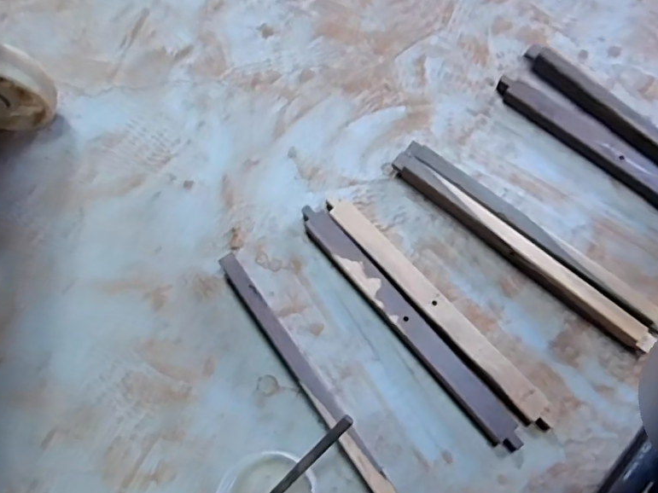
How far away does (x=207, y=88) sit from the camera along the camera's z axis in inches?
28.48

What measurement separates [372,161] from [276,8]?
0.28m

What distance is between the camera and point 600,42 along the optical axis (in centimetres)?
72.1

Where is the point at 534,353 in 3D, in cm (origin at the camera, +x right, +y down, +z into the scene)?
(23.3, 12.1, 57.1)

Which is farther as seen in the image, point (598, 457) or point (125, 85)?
point (125, 85)

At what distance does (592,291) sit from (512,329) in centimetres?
9.6

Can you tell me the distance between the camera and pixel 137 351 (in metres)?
0.60

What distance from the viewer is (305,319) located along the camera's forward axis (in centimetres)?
60.5

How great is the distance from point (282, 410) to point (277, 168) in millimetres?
301

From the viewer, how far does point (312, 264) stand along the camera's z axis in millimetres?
627

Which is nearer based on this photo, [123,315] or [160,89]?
[123,315]

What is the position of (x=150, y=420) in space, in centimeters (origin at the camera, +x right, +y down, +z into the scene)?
(-19.7, 19.4, 57.5)

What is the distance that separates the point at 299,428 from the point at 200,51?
0.52 metres

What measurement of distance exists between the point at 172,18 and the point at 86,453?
58.1 centimetres

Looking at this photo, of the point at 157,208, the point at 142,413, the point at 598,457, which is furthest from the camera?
the point at 157,208

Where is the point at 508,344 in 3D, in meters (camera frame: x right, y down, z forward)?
(0.205, 0.112, 0.577)

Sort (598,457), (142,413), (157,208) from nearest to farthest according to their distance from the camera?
(598,457) → (142,413) → (157,208)

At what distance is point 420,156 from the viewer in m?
0.64

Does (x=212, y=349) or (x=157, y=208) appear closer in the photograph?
(x=212, y=349)

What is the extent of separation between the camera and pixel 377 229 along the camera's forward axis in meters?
0.64

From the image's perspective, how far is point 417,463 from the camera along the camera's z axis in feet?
1.75

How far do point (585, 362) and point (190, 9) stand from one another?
27.60 inches

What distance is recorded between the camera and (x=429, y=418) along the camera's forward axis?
55.6 centimetres
